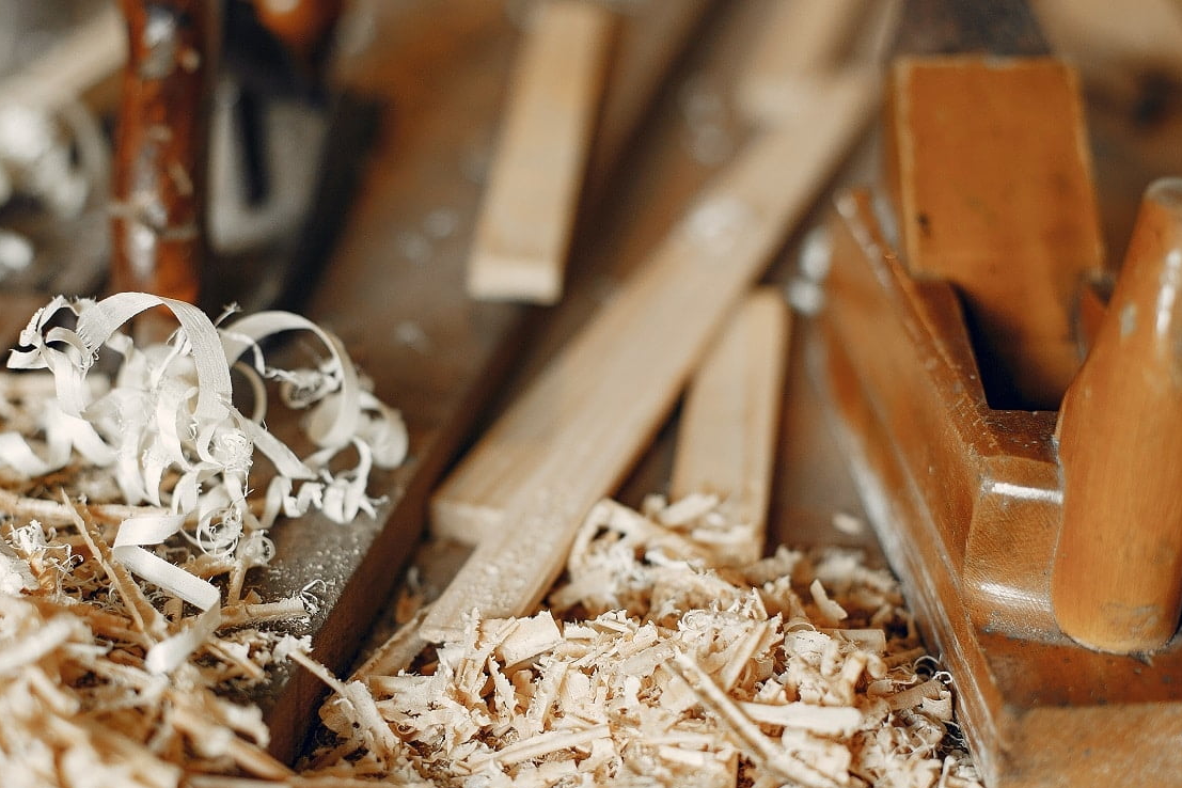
the wooden batten near (633, 365) distance from the plane's wooden handle near (1146, 425) (m) = 0.19
3D dist the spot at pixel (1148, 616) to the spot at pixel (533, 634) (m) = 0.14
farthest of the wooden batten near (633, 365) and the plane's wooden handle near (1146, 425) = wooden batten
viewer distance to the spot at pixel (518, 254) (m) = 0.50
